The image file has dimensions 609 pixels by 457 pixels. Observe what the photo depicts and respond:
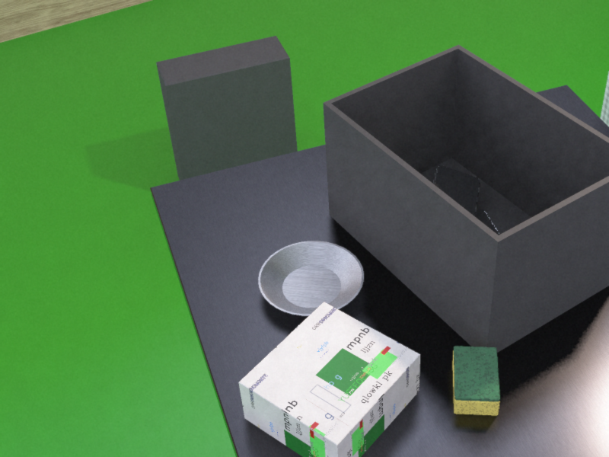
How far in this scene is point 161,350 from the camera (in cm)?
259.6

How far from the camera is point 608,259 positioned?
4.371 ft

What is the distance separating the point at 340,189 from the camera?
4.784 feet

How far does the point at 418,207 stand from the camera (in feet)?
4.18

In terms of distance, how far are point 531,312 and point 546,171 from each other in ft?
0.80

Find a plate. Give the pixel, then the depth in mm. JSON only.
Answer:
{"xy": [310, 277], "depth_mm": 1423}

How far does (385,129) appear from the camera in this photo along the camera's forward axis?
1.48 metres

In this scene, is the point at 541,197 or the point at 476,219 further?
the point at 541,197

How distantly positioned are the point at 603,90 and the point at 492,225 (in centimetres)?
213.5

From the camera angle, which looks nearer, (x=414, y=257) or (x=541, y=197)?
(x=414, y=257)

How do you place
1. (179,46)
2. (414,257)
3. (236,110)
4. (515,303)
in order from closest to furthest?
(515,303) → (414,257) → (236,110) → (179,46)

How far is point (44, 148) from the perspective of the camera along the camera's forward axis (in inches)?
131.41

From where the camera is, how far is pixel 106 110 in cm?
349.8

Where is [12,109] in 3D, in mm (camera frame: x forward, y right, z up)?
(3540, -1102, 450)

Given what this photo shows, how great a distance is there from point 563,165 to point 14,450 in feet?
5.36

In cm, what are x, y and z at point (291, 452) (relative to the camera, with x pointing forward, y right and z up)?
(119.6, -1.7, -28.6)

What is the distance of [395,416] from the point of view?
4.011 feet

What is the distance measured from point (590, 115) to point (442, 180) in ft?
1.25
